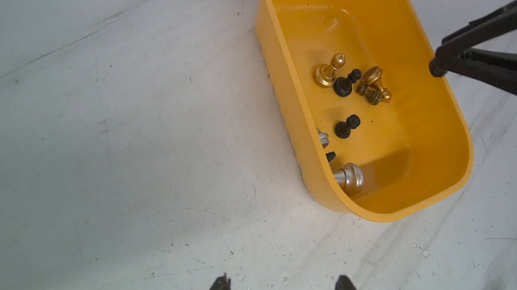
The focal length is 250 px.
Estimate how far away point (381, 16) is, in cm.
28.6
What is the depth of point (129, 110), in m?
0.203
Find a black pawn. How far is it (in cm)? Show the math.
Position in the image: (343, 84)
Edges: (338, 94), (354, 69)
Size in pixels = √((354 - 338)² + (94 - 69)²) = 30 px
Actual size ≈ 2.9 cm
Distance = focal length · actual size / size in pixels = 250 · 2.9 / 30 = 24.2 cm
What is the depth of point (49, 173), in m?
0.175
